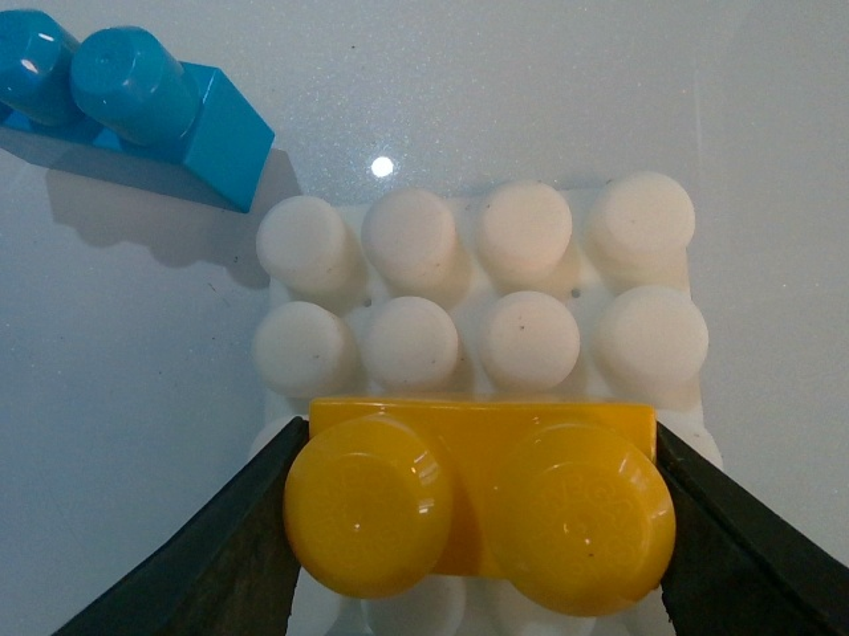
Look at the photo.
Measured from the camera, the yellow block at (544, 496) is 7 centimeters away.
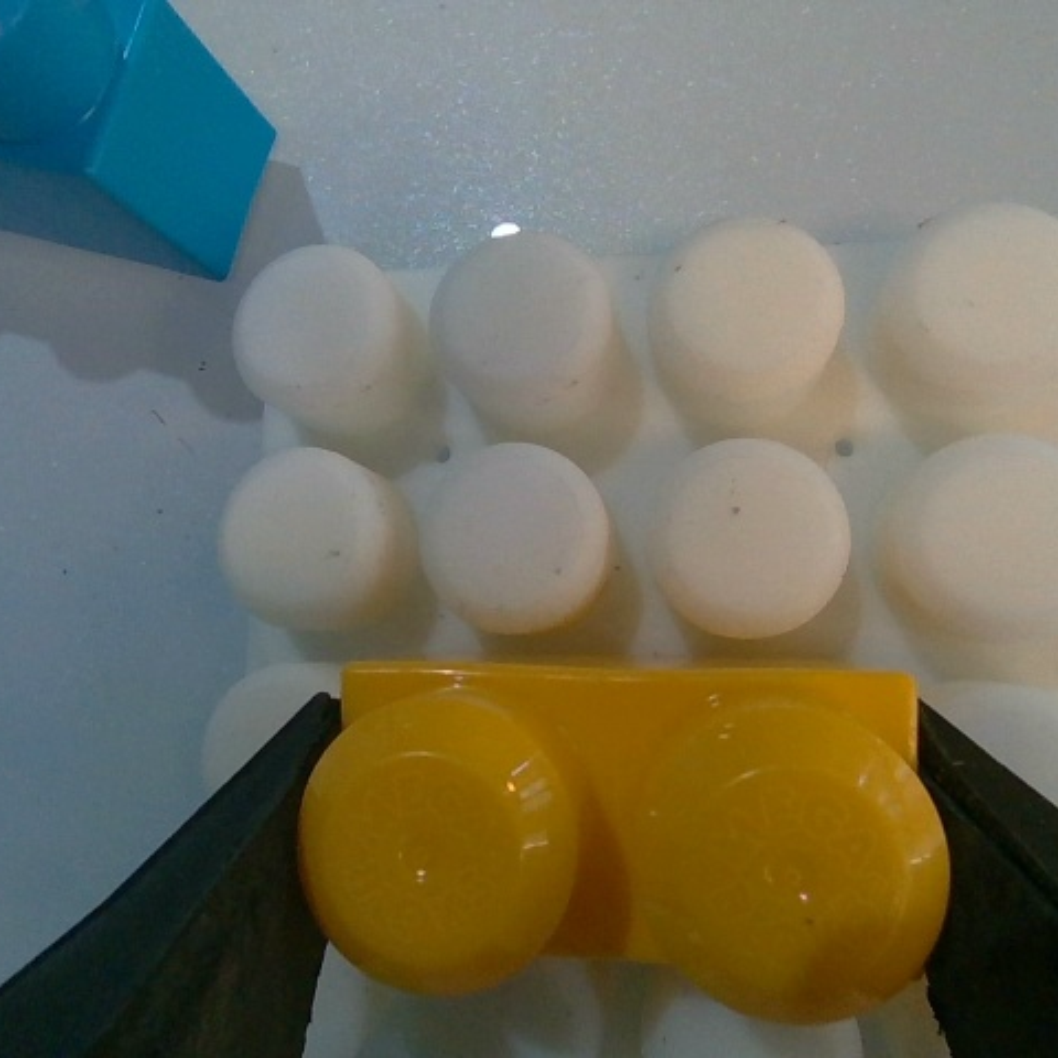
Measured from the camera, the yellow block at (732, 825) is 7 centimeters away.
